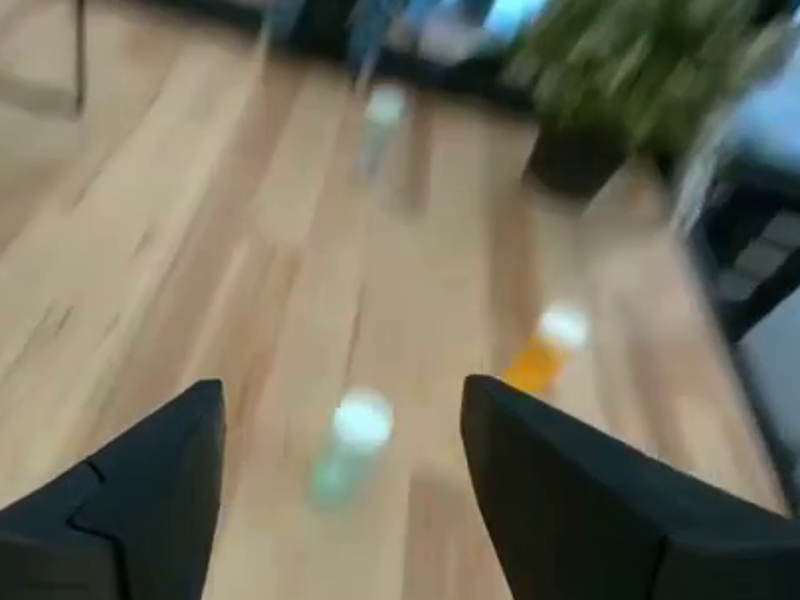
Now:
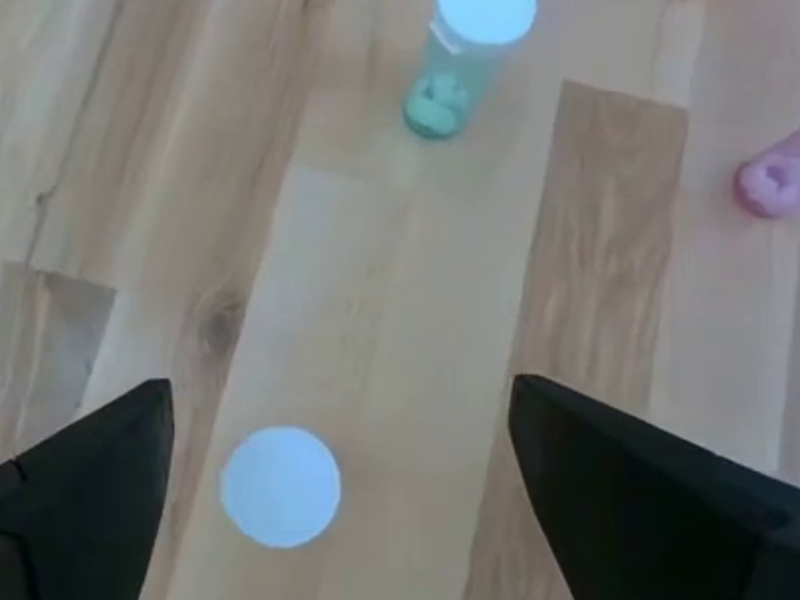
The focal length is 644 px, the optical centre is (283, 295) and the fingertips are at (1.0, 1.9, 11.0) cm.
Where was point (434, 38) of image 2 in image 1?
[332, 439]
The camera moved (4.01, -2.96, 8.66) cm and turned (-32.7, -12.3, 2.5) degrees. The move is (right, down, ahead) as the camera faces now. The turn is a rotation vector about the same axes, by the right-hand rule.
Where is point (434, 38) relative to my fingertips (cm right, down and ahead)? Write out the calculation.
In image 1: (332, 439)
Lens distortion: small
With the camera's turn undone = (332, 439) rotated by (32.7, 12.3, -2.5) degrees = (483, 50)
Shift in x = 483 - 434 = 49 px
Pixels from centre = 483 - 283 = 200 px
Depth = (focal length × move right - pixels from centre × move ahead) / shift = (644 × 4.01 - 200 × 8.66) / 49 = (2582.44 - 1732) / 49 = 850.44 / 49 = 17.4 cm
Right of the camera = (x - centre x) × depth / focal length = (434 - 283) × 17.4 / 644 = 4.1 cm
Down from the camera = (y - centre y) × depth / focal length = (38 - 295) × 17.4 / 644 = -6.9 cm
Offset = (right, down, depth) - fingertips = (4.1, -6.9, 17.4) - (1.0, 1.9, 11.0) = (3.1, -8.8, 6.4) cm
If I closed now, would that point be between the fingertips? no
